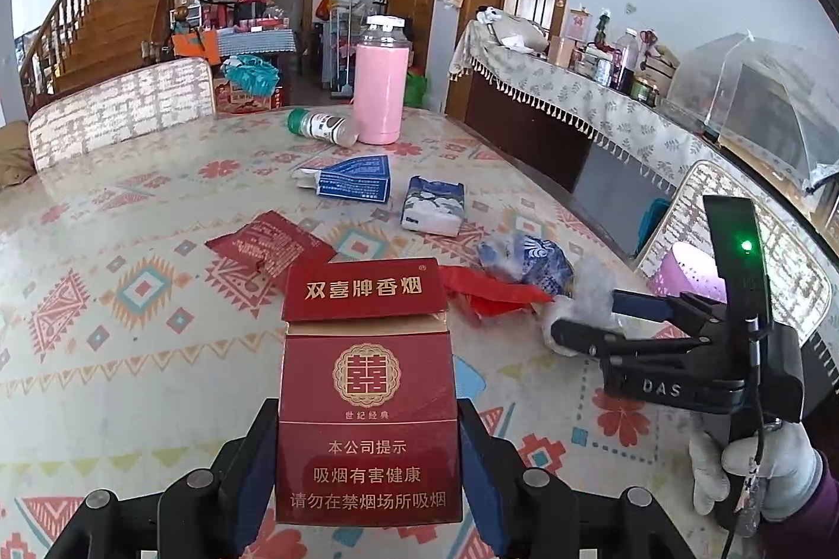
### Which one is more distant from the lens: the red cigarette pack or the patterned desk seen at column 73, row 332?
The patterned desk is the more distant one.

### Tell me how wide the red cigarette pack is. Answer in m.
Looks like 0.053 metres.

